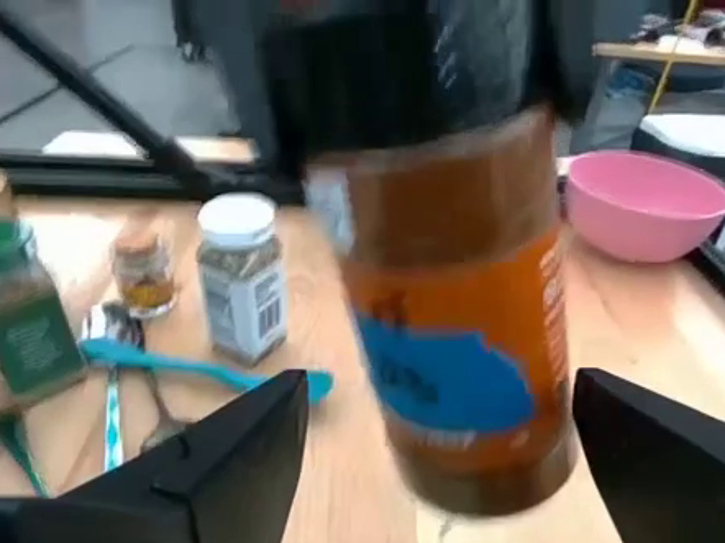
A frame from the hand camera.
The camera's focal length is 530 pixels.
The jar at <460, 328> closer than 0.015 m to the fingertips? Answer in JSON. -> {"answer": false}
